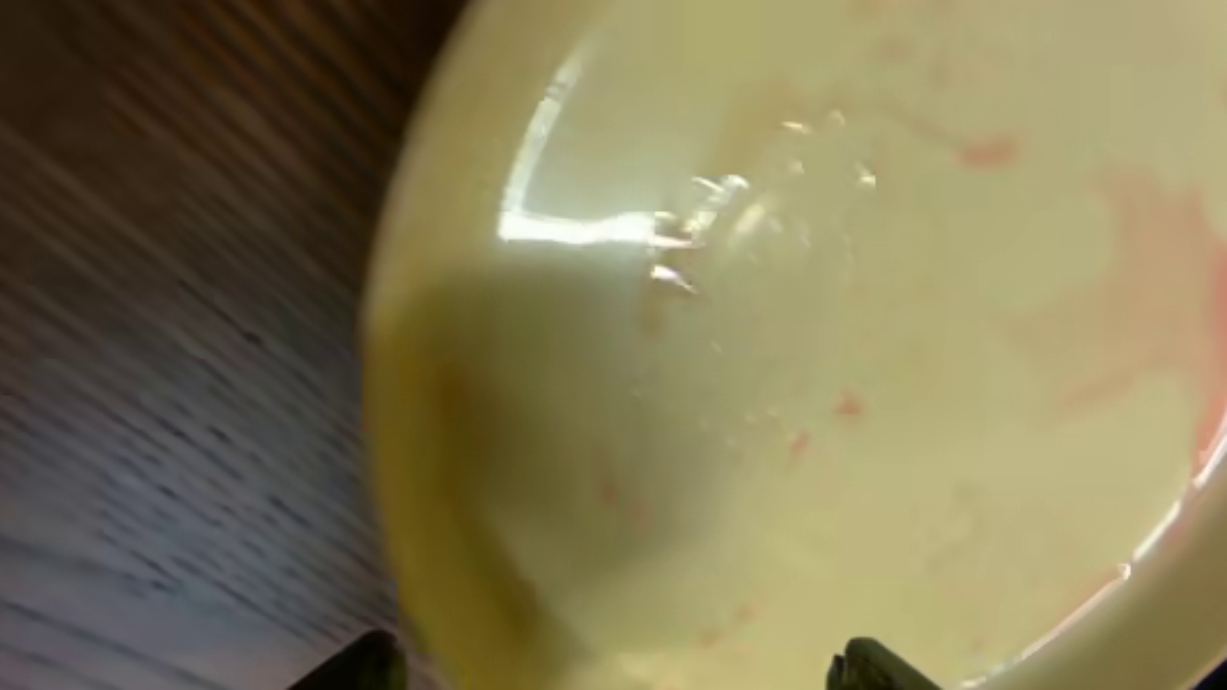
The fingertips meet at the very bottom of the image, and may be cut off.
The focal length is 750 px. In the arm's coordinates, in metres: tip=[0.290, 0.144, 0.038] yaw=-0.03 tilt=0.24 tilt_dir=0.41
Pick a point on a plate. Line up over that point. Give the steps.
Plate: at (871, 336)
Spot straight below the gripper: (573, 535)
Offset right in the image ~ 0.052 m
Offset up in the image ~ 0.032 m
Image right, in the arm's axes = (cos(yaw), sin(yaw)) = (cos(-0.03), sin(-0.03)) = (1.000, -0.030)
Image up, in the arm's axes = (-sin(yaw), cos(yaw)) = (0.030, 1.000)
Move = offset right * image right + offset up * image up = 0.052 * (1.000, -0.030) + 0.032 * (0.030, 1.000) = (0.053, 0.030) m
New position = tip + move = (0.290, 0.144) + (0.053, 0.030) = (0.343, 0.174) m
Length of the move = sqrt(0.053**2 + 0.030**2) = 0.061 m
Lined up to begin with (within 0.02 m)? 0.061 >= 0.02, so no
